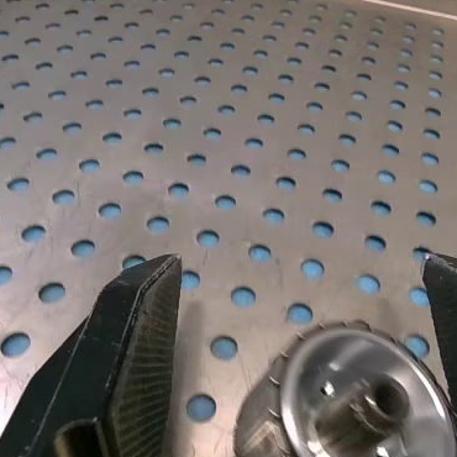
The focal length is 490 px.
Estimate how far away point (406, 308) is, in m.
0.13
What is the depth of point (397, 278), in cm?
13.5
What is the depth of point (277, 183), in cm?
15.9
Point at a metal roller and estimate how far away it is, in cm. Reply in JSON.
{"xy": [345, 431], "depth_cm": 7.9}
